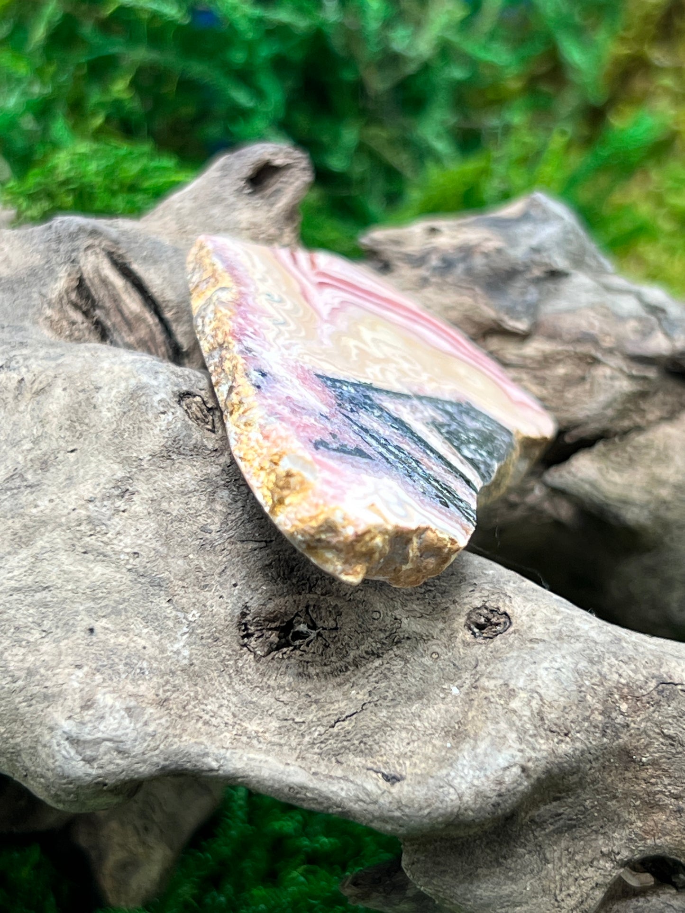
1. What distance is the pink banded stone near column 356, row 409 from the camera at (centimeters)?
13.2 cm.
